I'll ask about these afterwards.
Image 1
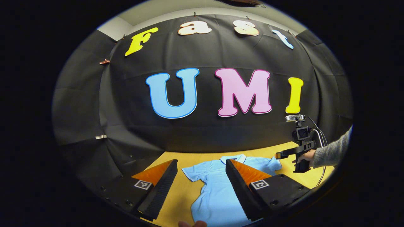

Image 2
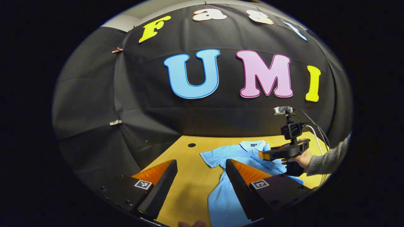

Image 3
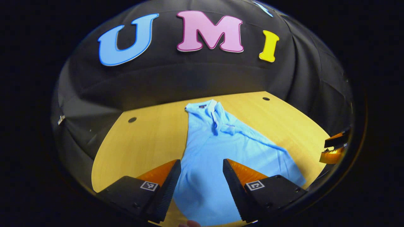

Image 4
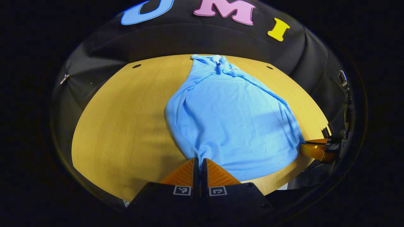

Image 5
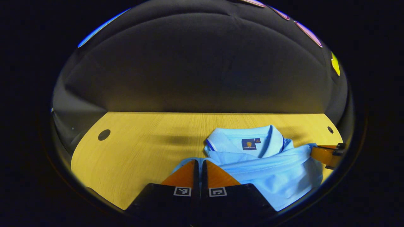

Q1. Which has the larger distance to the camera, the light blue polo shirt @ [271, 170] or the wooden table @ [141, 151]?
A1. the wooden table

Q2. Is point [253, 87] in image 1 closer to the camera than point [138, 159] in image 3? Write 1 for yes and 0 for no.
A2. 0

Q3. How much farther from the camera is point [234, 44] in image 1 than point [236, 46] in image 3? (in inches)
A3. 4.0in

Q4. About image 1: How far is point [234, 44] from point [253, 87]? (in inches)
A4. about 14.1in

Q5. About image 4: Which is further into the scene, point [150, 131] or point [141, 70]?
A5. point [141, 70]

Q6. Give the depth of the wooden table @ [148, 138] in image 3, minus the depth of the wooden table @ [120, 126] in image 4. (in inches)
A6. 6.2in

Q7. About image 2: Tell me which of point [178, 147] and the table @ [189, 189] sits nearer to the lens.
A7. the table @ [189, 189]

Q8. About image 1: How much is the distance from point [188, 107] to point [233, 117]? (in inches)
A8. about 10.5in

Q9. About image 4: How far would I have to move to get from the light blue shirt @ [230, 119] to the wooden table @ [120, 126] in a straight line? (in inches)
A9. about 9.4in

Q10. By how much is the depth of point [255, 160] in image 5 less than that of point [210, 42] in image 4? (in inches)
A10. 11.9in

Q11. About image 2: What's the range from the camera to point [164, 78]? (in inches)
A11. about 21.5in

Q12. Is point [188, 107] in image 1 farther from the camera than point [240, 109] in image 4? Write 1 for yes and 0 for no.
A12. 1

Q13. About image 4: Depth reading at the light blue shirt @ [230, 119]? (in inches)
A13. about 7.6in

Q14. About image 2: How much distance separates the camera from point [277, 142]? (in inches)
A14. about 19.1in

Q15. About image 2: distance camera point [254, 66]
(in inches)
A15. about 16.7in

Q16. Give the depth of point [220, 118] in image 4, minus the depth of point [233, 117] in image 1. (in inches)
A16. -14.7in

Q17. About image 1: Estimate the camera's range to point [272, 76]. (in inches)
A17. about 19.2in

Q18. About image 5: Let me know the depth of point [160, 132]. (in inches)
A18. about 8.4in

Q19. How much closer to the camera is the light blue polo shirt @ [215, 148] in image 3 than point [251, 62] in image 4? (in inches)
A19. 8.5in

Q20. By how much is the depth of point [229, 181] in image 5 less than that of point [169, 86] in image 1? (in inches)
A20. 18.1in

